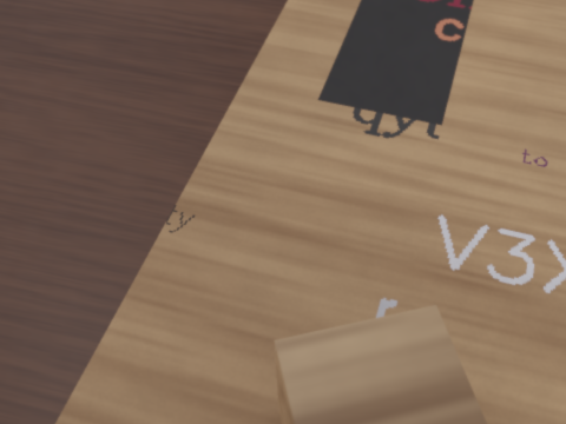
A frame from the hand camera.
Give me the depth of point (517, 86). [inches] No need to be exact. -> About 8 inches
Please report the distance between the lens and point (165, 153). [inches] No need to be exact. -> About 7 inches
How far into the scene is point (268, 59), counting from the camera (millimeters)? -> About 211 millimeters
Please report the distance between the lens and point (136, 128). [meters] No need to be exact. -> About 0.19 meters
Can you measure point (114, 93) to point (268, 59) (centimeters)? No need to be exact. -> About 5 centimeters
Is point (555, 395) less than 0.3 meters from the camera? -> Yes
